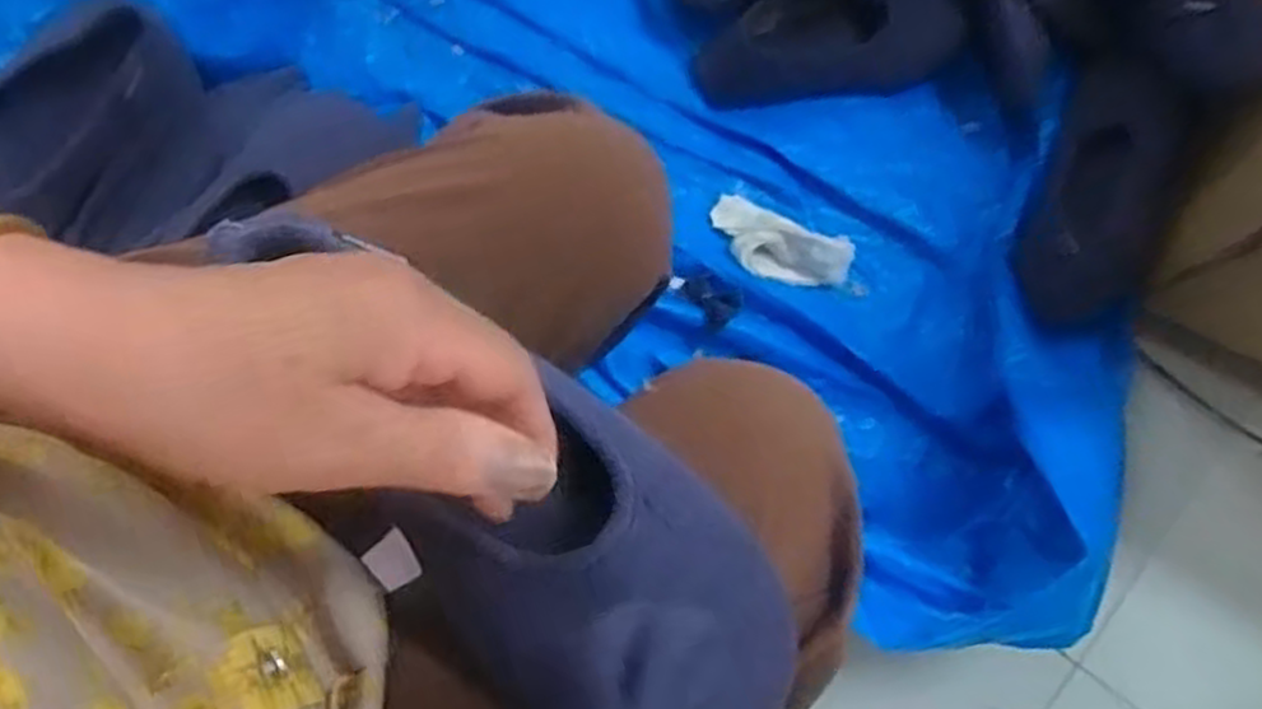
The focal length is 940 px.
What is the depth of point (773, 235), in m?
0.84
